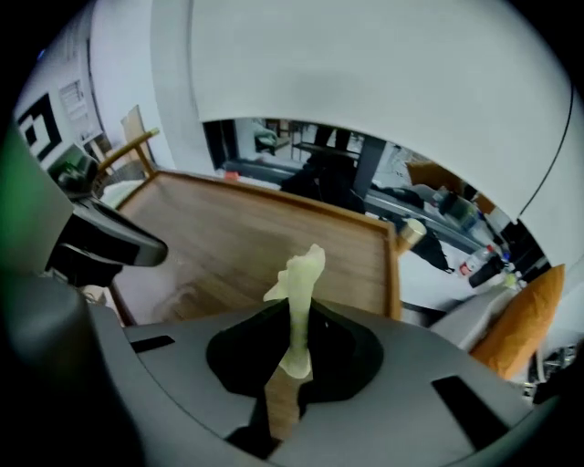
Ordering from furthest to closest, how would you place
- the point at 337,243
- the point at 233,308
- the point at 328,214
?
the point at 328,214 > the point at 337,243 > the point at 233,308

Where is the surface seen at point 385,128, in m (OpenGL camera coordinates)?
(0.275, 0.326, -0.329)

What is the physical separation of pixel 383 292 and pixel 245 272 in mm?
158

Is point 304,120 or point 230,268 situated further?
point 304,120

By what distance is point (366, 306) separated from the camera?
12.5cm

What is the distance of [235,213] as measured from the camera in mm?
208

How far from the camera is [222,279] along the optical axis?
14.3cm

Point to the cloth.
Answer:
(299,282)

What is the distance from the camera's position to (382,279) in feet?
0.463

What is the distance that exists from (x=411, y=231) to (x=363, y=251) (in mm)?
63

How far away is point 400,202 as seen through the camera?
67.9cm

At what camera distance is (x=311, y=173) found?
22.53 inches

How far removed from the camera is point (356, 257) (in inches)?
6.39

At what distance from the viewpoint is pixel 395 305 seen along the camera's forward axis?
11.2 centimetres

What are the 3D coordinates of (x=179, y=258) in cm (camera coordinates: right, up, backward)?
(-16.5, -3.7, -15.7)

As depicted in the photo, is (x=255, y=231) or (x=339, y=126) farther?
(x=339, y=126)

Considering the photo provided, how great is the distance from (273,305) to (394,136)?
539 mm

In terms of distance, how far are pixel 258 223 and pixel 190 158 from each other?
0.822m
